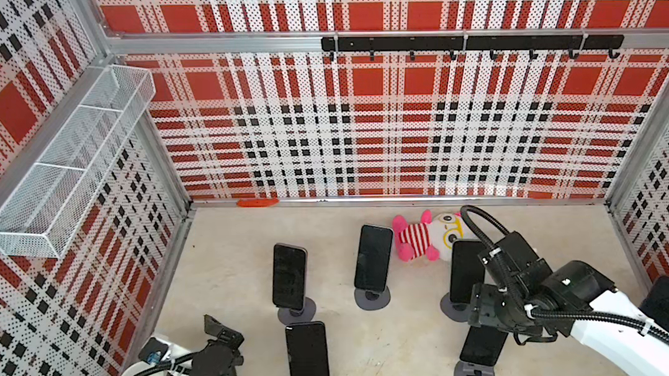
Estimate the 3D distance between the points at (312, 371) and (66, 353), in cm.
44.1
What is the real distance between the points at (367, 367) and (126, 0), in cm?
85.3
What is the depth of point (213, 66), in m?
0.972
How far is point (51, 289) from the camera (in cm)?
78.2
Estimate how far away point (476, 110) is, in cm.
108.0
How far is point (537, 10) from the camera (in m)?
0.887
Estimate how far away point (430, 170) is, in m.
1.233
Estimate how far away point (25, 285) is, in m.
0.725
